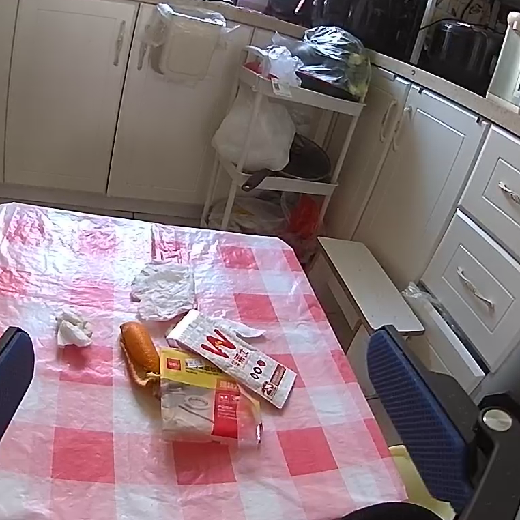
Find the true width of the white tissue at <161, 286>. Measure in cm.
About 8.0 cm.
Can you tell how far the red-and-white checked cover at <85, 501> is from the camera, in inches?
10.7 in or so.
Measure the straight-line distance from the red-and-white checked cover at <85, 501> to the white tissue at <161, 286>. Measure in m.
That's roughly 0.309 m.
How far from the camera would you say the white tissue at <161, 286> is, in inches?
Depth: 21.5 in.
